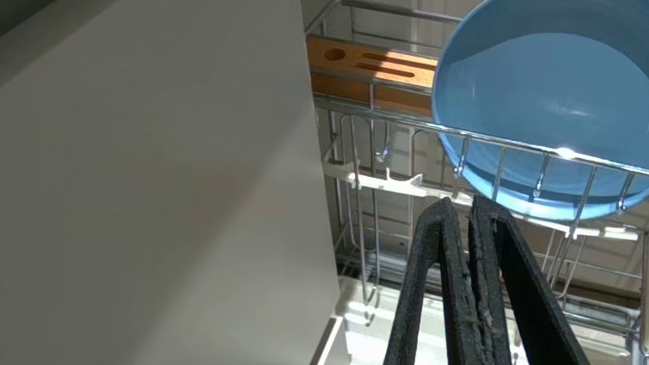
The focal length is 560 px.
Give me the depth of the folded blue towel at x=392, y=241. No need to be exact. Not visible
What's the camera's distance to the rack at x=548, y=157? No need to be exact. 0.44 meters
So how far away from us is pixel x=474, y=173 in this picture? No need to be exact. 0.48 meters
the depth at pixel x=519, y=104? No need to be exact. 0.47 meters
